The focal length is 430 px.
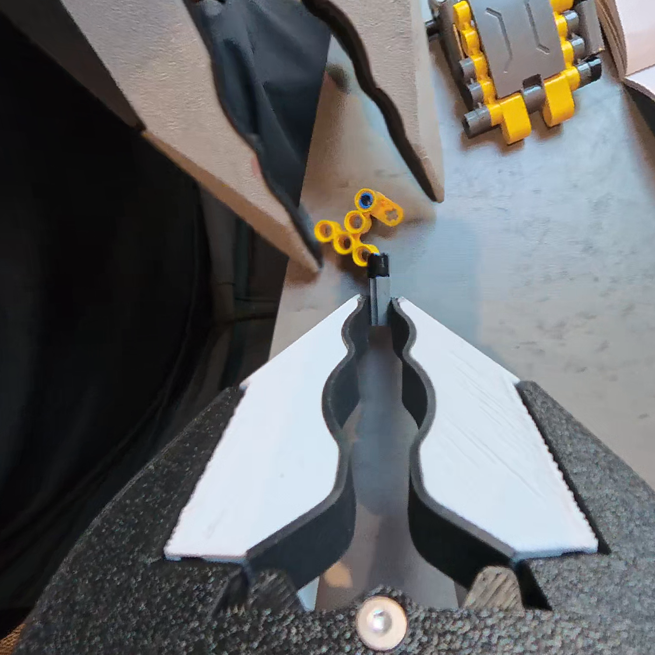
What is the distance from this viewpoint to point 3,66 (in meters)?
0.18

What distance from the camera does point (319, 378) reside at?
0.10 m

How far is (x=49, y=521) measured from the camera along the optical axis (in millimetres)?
230

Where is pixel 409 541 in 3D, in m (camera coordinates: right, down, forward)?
(0.029, 0.073, 0.141)

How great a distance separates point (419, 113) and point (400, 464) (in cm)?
11.1

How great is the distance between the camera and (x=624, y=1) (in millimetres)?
142

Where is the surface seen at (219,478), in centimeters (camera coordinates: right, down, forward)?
(-1.7, 2.6, 7.7)

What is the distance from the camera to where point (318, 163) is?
0.550 feet

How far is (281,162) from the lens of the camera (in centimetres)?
27.8

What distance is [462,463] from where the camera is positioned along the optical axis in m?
0.07

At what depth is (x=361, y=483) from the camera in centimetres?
14.7

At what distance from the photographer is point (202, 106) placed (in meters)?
0.12

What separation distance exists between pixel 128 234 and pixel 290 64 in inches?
5.99

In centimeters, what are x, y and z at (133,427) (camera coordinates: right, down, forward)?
(-9.4, 5.1, 23.2)

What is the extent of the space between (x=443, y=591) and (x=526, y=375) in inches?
3.05
